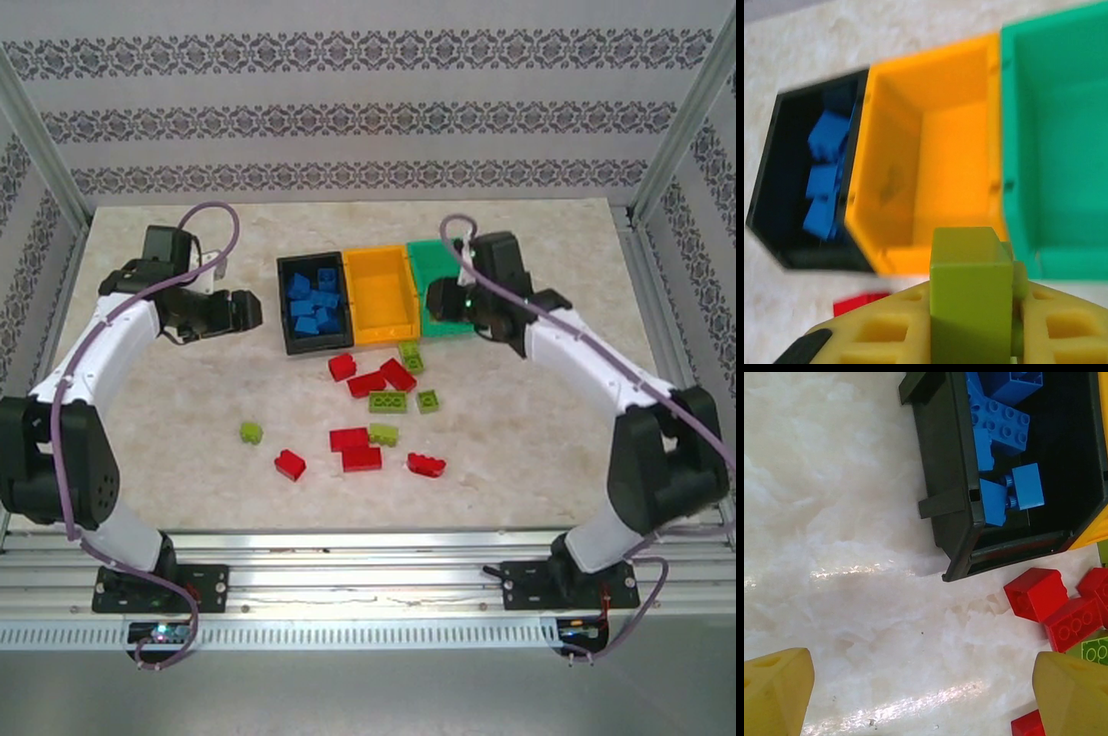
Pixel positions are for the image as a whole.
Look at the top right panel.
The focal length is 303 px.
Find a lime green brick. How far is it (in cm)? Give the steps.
Location: (968, 276)
Edges: (929, 295), (1012, 295)
Apparent size = 1012 − 929 = 83 px
True size ≈ 1.8 cm
Distance from the camera = focal length × true size / apparent size = 303 × 1.8 / 83 = 6.6 cm
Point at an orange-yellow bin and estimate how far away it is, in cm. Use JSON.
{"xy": [927, 226], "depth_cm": 28.5}
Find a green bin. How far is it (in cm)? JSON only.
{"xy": [1107, 260], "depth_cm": 18.5}
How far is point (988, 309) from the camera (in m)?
0.067
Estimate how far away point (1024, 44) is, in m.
0.222
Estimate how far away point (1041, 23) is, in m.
0.210
